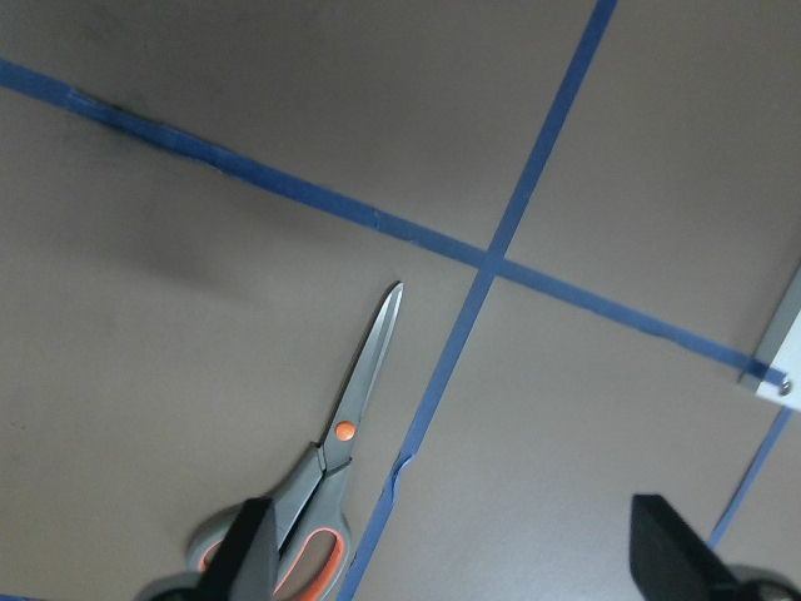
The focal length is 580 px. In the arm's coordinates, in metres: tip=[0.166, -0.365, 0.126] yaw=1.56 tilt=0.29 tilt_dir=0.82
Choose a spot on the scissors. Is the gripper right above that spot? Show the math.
Scissors: at (307, 503)
Going straight down, the gripper lands at: (367, 336)
Error right in the picture ≈ -0.035 m
Error up in the picture ≈ -0.090 m
Picture right, in the arm's axes = (cos(yaw), sin(yaw)) = (cos(1.56), sin(1.56)) = (0.011, 1.000)
Picture up, in the arm's axes = (-sin(yaw), cos(yaw)) = (-1.000, 0.011)
Move = error right × picture right + error up × picture up = -0.035 × (0.011, 1.000) + (-0.090) × (-1.000, 0.011) = (0.090, -0.036) m
New position = tip + move = (0.166, -0.365) + (0.090, -0.036) = (0.256, -0.401) m
Length of the move = √(0.090² + (-0.036)²) = 0.097 m
Lined up (within 0.02 m)? 0.097 ≥ 0.02, so no
